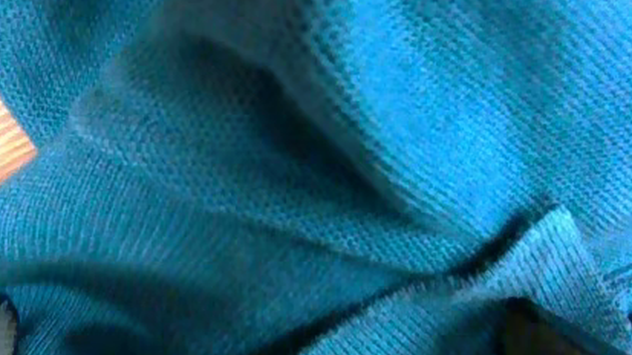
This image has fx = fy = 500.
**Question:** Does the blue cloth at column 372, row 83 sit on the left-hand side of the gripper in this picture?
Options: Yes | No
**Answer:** No

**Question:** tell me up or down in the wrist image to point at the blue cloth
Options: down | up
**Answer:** up

